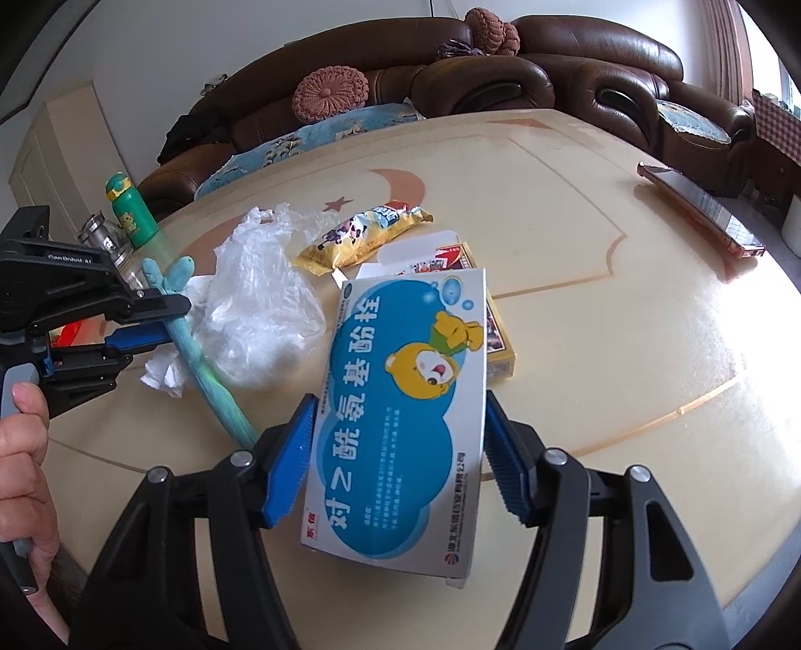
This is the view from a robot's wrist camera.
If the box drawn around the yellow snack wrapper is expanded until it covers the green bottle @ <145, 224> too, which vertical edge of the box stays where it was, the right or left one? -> Right.
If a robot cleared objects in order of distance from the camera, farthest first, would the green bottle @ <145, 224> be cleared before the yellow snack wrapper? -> Yes.
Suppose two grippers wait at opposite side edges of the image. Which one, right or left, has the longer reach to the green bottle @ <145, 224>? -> Right.
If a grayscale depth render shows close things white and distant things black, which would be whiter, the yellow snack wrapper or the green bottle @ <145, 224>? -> The yellow snack wrapper.
